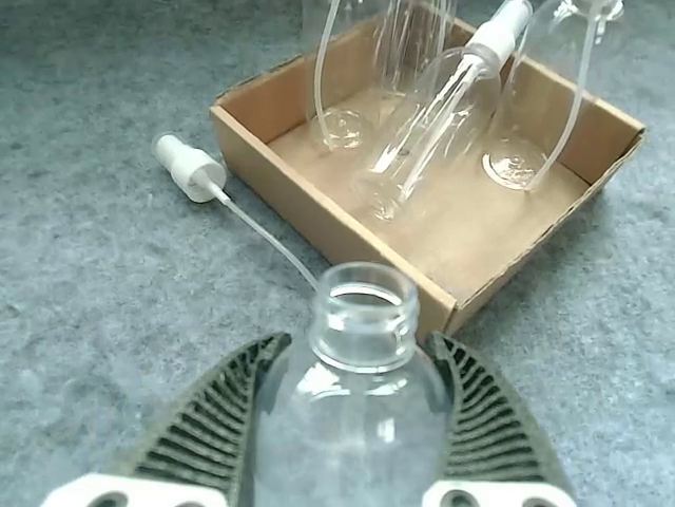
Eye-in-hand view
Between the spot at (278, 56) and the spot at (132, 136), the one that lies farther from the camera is the spot at (278, 56).
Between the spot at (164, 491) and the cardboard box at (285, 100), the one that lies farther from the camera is the cardboard box at (285, 100).
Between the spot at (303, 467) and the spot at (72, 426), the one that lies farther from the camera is the spot at (72, 426).
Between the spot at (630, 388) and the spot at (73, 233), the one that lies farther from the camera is the spot at (73, 233).
